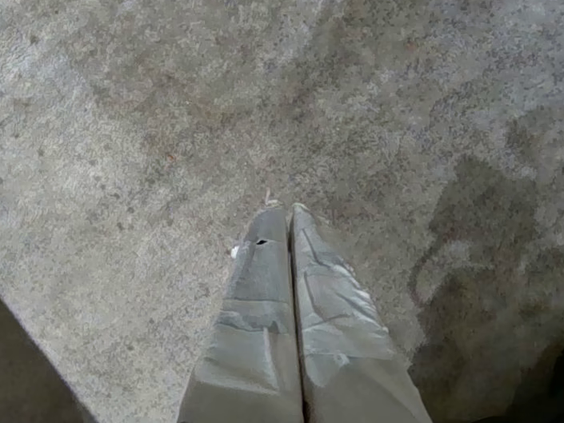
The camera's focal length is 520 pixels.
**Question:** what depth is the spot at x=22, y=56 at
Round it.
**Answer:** 51 centimeters

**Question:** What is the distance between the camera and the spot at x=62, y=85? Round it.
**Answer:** 51 centimeters

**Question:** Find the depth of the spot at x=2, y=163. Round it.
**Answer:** 51 centimeters

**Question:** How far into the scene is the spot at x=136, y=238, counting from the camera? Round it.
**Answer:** 52 centimeters

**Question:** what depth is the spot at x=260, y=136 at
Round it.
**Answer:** 52 centimeters

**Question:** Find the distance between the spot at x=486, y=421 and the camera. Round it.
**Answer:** 55 centimeters

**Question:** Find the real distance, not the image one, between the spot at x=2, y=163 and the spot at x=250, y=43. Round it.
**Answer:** 28 centimeters

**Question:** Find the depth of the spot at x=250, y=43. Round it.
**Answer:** 52 centimeters

